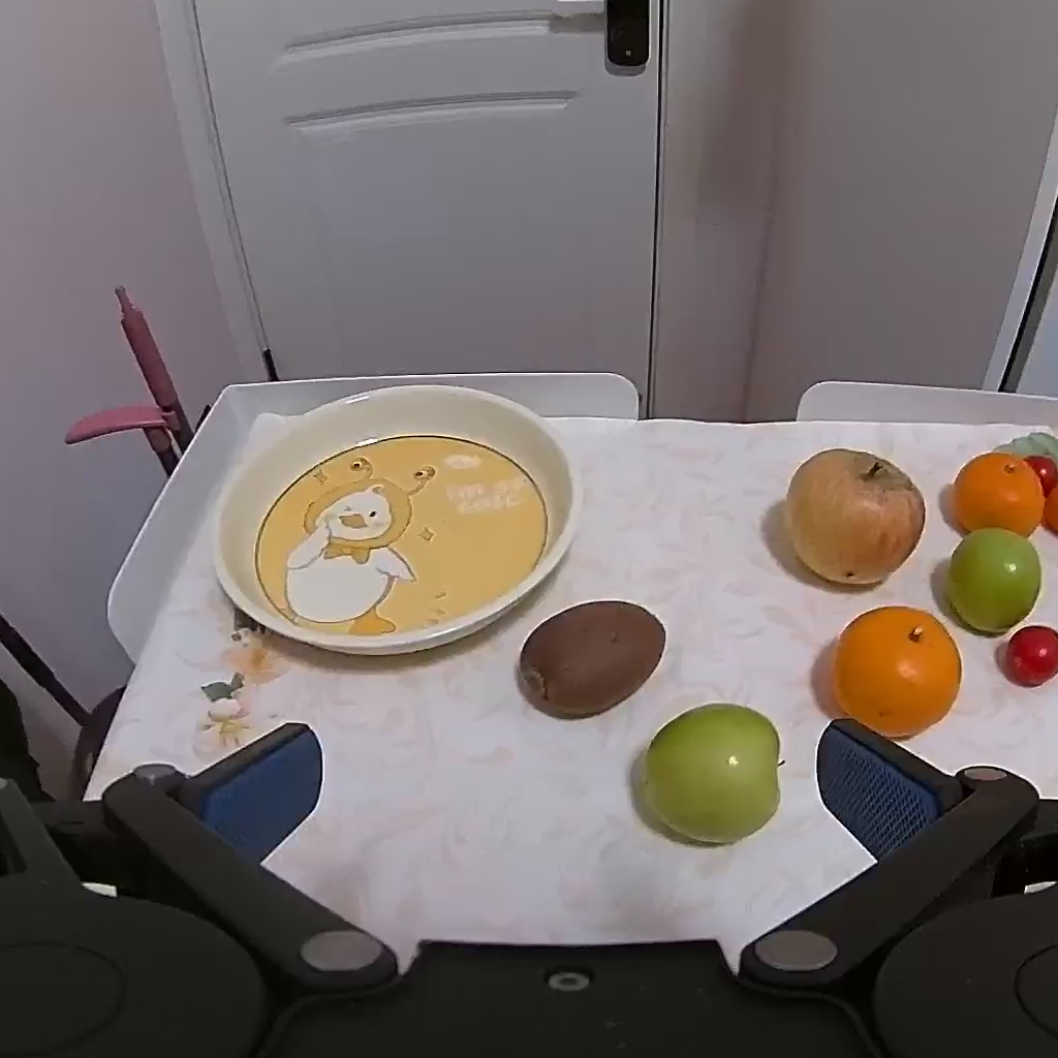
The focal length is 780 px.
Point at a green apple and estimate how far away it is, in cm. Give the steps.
Location: (709, 769)
Endpoints: (643, 773), (777, 773)
Apparent size = 777 - 643 = 134 px
True size: about 5.2 cm
Depth = focal length * true size / apparent size = 780 * 5.2 / 134 = 30.3 cm
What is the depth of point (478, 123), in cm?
113.5
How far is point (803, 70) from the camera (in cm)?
92.6
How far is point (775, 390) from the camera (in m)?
1.285
